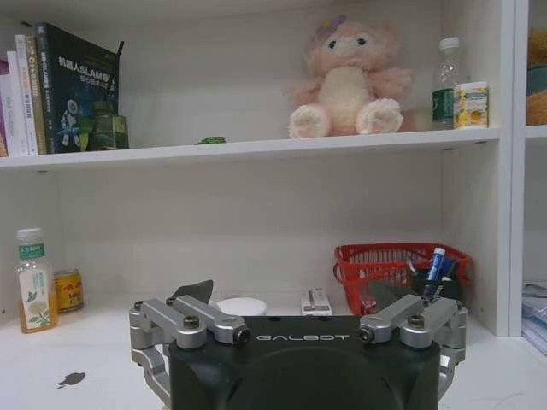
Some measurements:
Q1. Would you say the tin at 67,289 lies more than 200 centimeters from where the camera is?
A1. no

Q2. Not the pixel distance, the real one: how far is the blue pen at 434,261 from the small bottle at 35,281 (centimeters)?
A2. 75 centimeters

Q3. Camera distance of the blue pen at 434,261 (centimeters)?
A3. 58 centimeters

